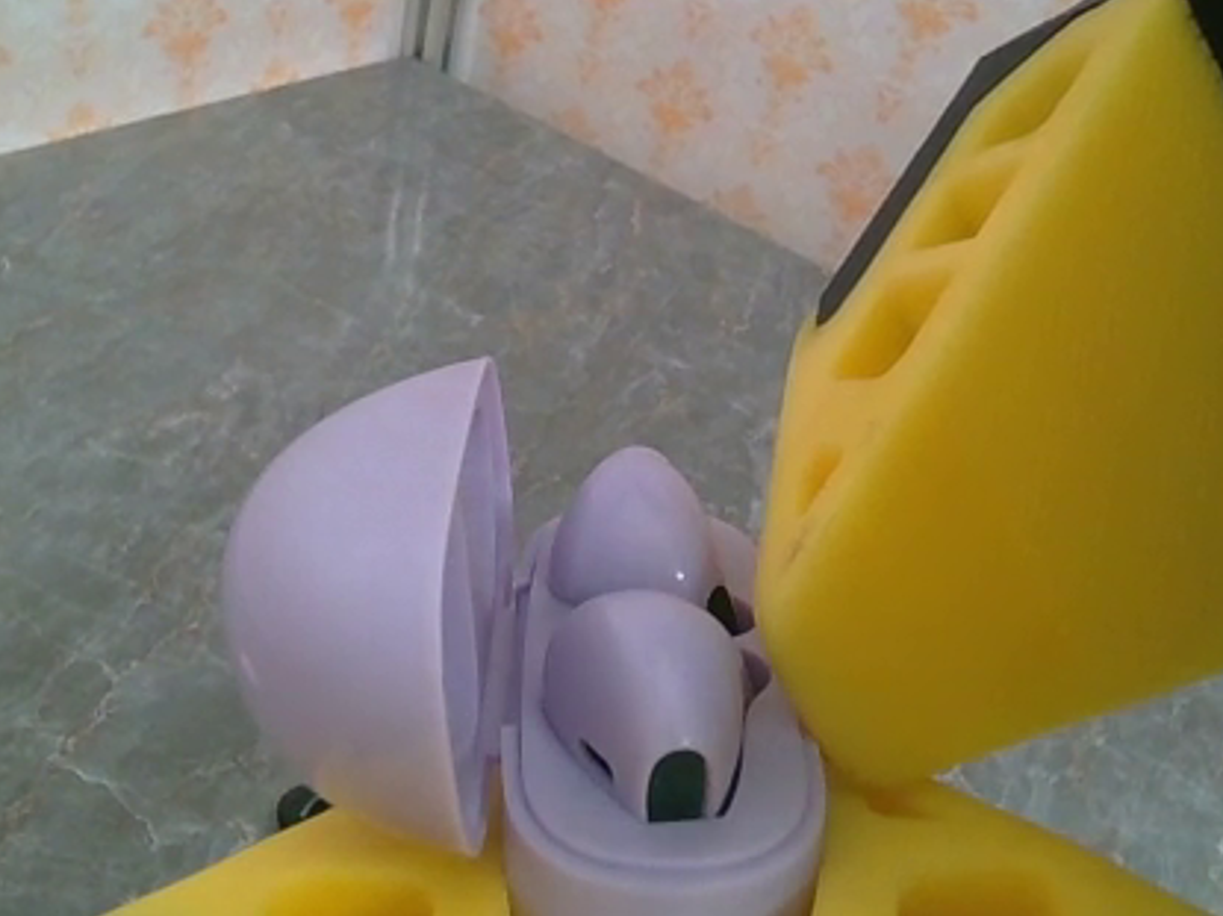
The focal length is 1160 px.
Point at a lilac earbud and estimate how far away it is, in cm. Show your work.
Location: (643, 678)
Edge pixels: (543, 705), (744, 705)
Size in the image = 744 - 543 = 201 px
Real size ≈ 1.3 cm
Depth = focal length * real size / size in the image = 1160 * 1.3 / 201 = 7.5 cm
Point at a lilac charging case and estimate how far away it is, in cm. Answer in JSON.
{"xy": [390, 614], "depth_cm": 6.1}
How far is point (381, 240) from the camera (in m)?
0.61
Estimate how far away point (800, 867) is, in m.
0.07
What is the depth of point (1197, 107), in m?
0.09
